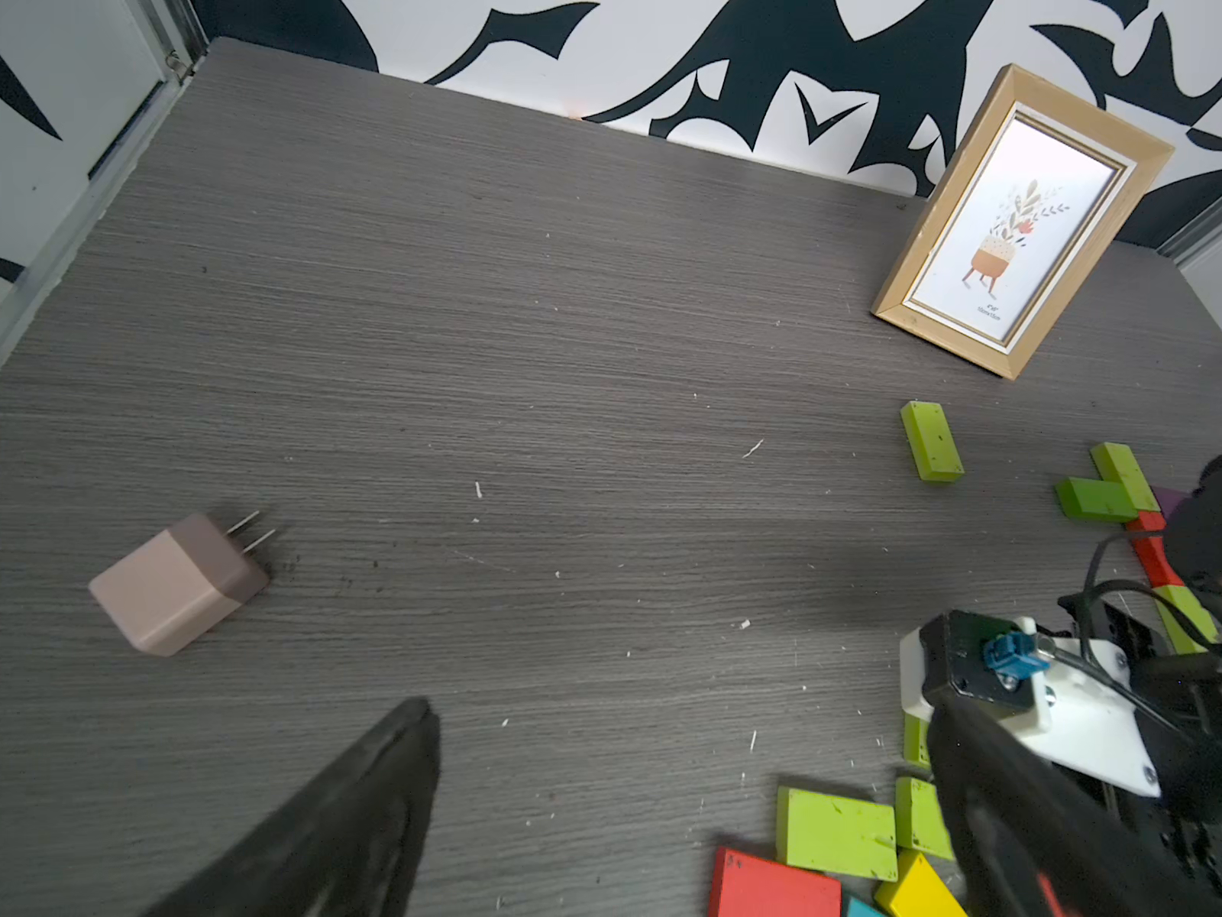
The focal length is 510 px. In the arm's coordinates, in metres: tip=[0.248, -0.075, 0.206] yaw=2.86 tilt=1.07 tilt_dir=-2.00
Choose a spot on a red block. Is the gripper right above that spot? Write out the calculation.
Red block: pixel (755, 886)
Going straight down, the gripper lands at: (575, 772)
Offset right in the picture ≈ 0.085 m
Offset up in the picture ≈ -0.042 m
Picture right, in the arm's axes = (cos(yaw), sin(yaw)) = (cos(2.86), sin(2.86)) = (-0.961, 0.278)
Picture up, in the arm's axes = (-sin(yaw), cos(yaw)) = (-0.278, -0.961)
Move = offset right × picture right + offset up × picture up = 0.085 × (-0.961, 0.278) + (-0.042) × (-0.278, -0.961) = (-0.070, 0.064) m
New position = tip + move = (0.248, -0.075) + (-0.070, 0.064) = (0.178, -0.011) m
Distance to move = √((-0.070)² + 0.064²) = 0.095 m
Lined up (within 0.02 m)? 0.095 ≥ 0.02, so no
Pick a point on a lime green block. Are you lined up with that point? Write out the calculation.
Lime green block: pixel (837, 835)
Going straight down, the gripper lands at: (575, 772)
Offset right in the picture ≈ 0.129 m
Offset up in the picture ≈ -0.024 m
Picture right, in the arm's axes = (cos(yaw), sin(yaw)) = (cos(2.86), sin(2.86)) = (-0.961, 0.278)
Picture up, in the arm's axes = (-sin(yaw), cos(yaw)) = (-0.278, -0.961)
Move = offset right × picture right + offset up × picture up = 0.129 × (-0.961, 0.278) + (-0.024) × (-0.278, -0.961) = (-0.117, 0.059) m
New position = tip + move = (0.248, -0.075) + (-0.117, 0.059) = (0.131, -0.016) m
Distance to move = √((-0.117)² + 0.059²) = 0.131 m
Lined up (within 0.02 m)? 0.131 ≥ 0.02, so no
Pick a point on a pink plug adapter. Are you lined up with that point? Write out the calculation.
Pink plug adapter: pixel (175, 587)
Going straight down, the gripper lands at: (575, 772)
Offset right in the picture ≈ -0.182 m
Offset up in the picture ≈ 0.063 m
Picture right, in the arm's axes = (cos(yaw), sin(yaw)) = (cos(2.86), sin(2.86)) = (-0.961, 0.278)
Picture up, in the arm's axes = (-sin(yaw), cos(yaw)) = (-0.278, -0.961)
Move = offset right × picture right + offset up × picture up = -0.182 × (-0.961, 0.278) + 0.063 × (-0.278, -0.961) = (0.157, -0.111) m
New position = tip + move = (0.248, -0.075) + (0.157, -0.111) = (0.405, -0.186) m
Distance to move = √(0.157² + (-0.111)²) = 0.192 m
Lined up (within 0.02 m)? 0.192 ≥ 0.02, so no
